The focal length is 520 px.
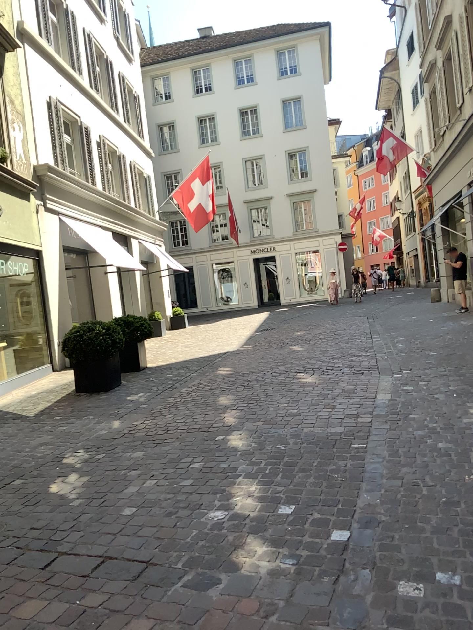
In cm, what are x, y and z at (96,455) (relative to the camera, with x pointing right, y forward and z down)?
(-119, 438, 119)

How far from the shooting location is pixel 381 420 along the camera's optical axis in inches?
172

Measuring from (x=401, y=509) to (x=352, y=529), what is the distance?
34 cm

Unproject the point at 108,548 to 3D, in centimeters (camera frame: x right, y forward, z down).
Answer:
(-67, 269, 122)

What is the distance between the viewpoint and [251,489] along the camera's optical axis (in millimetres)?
3227

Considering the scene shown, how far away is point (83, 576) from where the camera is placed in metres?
2.46

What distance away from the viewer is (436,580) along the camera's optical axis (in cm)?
213

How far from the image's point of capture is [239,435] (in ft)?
14.5

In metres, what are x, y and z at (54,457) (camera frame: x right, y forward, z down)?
(-1.57, 4.47, 1.24)

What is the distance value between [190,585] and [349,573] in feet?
2.28

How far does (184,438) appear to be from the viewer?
4.52m

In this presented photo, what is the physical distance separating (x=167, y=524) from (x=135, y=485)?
74cm

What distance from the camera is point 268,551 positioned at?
2.48m

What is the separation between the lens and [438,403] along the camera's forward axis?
4688 millimetres

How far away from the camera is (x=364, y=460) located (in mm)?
3525
